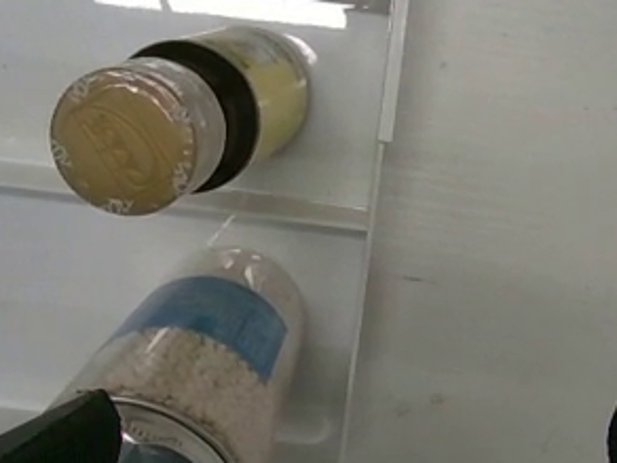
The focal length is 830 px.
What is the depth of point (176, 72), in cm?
16.6
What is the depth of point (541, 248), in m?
0.322
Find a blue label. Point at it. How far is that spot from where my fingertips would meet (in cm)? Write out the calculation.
Where the fingertips would meet: pixel (360, 413), depth ≈ 14.9 cm
Blue label: pixel (214, 307), depth ≈ 25.3 cm
Ahead = object depth − fingertip depth = 25.3 − 14.9 = 10.4 cm
Right of the fingertips ≈ -4.9 cm
Down from the fingertips ≈ -2.1 cm
Straight-line distance = √(ahead² + right² + down²) = √(10.4² + (-4.9)² + (-2.1)²) = 11.7 cm
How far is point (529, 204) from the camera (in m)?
0.316
